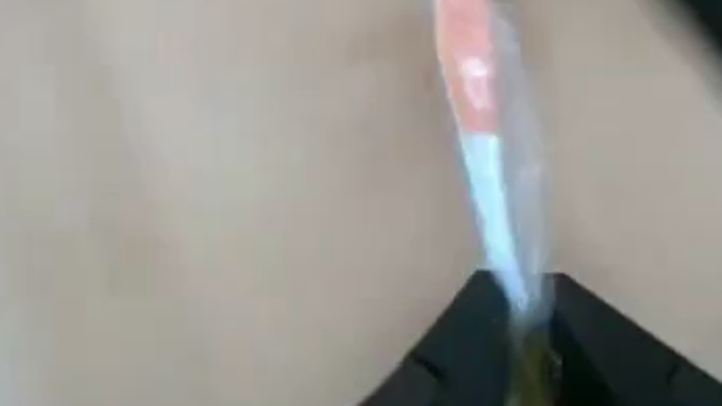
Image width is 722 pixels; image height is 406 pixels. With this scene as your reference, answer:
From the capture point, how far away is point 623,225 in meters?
0.118

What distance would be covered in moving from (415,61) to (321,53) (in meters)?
0.019

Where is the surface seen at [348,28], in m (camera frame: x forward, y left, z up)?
(0.139, 0.002, 0.036)

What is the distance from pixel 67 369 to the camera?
12.3 cm

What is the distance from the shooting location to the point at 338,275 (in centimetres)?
12.2

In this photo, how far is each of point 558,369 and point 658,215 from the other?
4.5 centimetres

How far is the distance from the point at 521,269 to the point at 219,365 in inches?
2.13

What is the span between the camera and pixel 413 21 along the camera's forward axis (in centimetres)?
13.8

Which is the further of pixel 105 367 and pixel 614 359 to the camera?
pixel 105 367

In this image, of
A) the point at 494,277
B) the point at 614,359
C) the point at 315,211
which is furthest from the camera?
the point at 315,211

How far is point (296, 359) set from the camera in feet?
0.388

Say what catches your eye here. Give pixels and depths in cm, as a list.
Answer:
- wrapped toothbrush (471, 71): 13.2 cm

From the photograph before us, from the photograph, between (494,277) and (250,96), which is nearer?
(494,277)

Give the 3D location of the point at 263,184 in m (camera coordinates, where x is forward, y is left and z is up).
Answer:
(0.130, 0.018, 0.004)

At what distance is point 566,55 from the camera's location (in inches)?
5.14

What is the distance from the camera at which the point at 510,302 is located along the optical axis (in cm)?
10.1

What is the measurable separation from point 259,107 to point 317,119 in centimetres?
1.2

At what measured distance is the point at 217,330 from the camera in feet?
0.400
